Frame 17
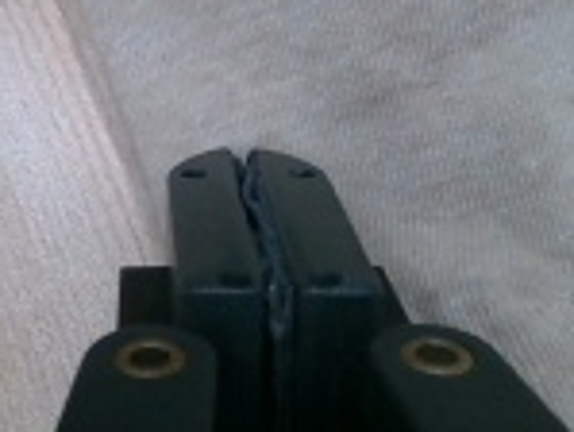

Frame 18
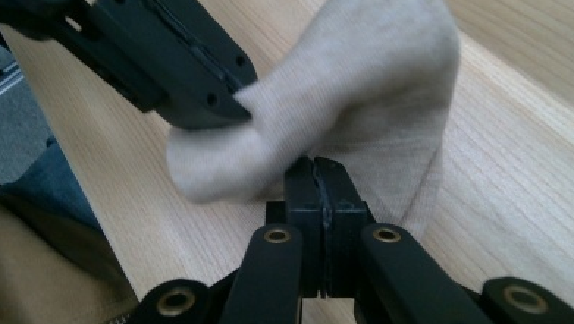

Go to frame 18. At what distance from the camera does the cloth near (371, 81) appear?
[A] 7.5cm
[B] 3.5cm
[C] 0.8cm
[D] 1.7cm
A
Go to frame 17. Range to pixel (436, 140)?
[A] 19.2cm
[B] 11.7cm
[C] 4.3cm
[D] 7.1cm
B
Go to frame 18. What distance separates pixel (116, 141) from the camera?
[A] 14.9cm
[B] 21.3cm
A
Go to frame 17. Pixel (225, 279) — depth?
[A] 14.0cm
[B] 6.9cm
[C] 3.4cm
B
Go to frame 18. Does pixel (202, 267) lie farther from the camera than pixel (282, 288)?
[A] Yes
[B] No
A
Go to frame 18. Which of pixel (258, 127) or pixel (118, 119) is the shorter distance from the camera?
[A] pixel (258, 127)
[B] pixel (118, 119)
A
